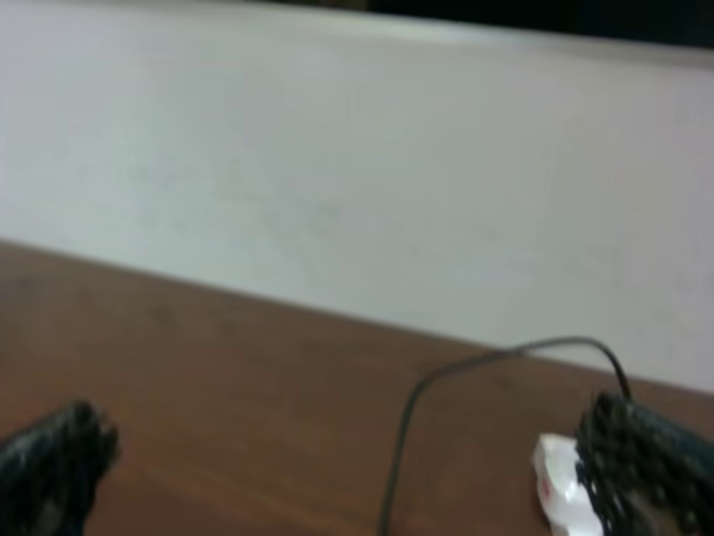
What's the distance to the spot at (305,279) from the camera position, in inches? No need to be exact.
About 26 in.
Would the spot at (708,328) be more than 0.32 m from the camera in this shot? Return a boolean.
True
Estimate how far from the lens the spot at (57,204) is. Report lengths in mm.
I'd estimate 693 mm.
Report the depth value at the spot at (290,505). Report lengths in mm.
Depth: 349 mm.
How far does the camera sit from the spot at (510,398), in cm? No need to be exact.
Somewhere near 52 cm.
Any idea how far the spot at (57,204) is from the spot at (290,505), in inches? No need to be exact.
Close to 23 in.
